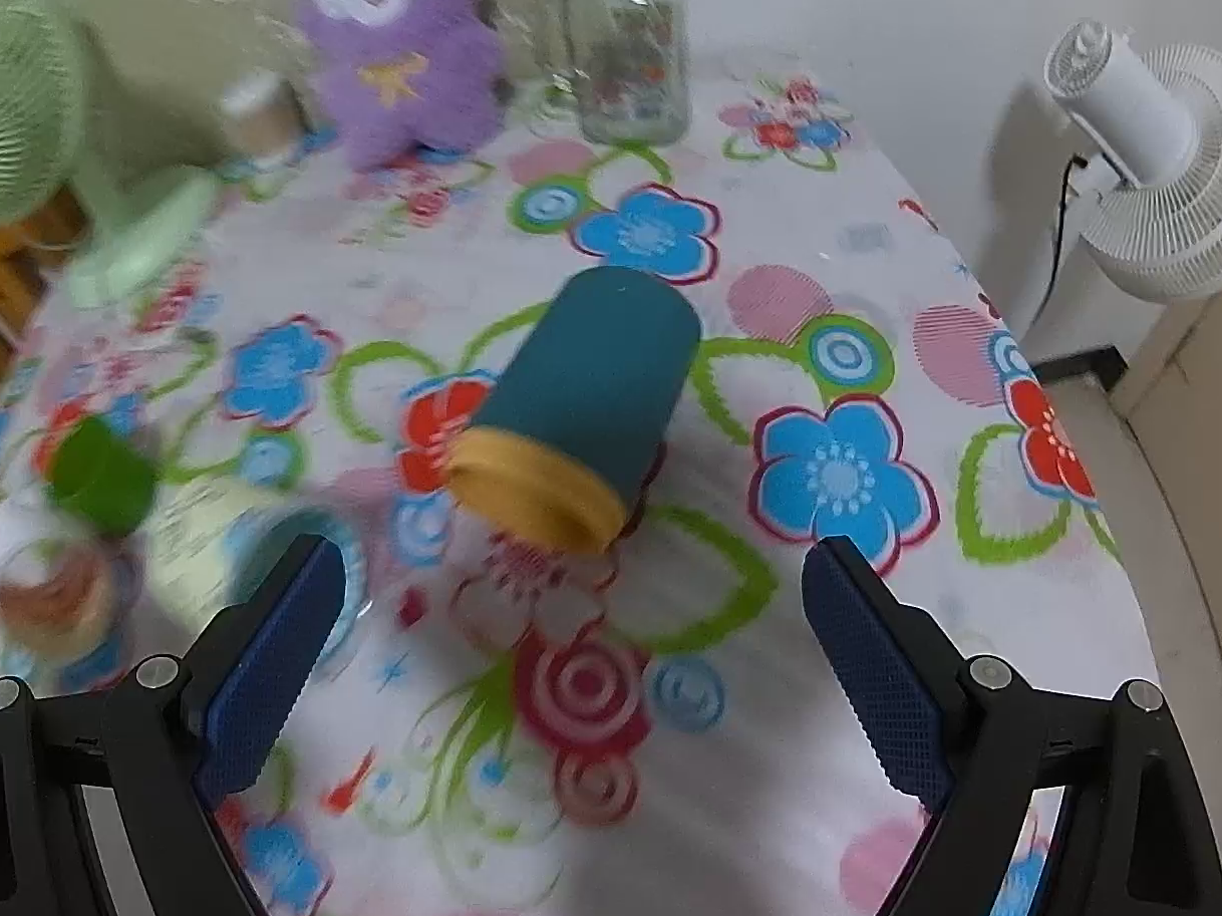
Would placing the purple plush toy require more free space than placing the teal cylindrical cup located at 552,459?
Yes.
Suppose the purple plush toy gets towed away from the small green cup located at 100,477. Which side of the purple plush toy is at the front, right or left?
Right.
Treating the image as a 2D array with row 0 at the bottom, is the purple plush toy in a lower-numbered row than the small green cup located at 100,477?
No.
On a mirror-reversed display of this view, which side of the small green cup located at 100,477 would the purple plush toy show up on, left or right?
Left.
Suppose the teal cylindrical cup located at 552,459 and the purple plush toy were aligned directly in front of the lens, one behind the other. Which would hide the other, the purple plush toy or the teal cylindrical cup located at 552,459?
The teal cylindrical cup.
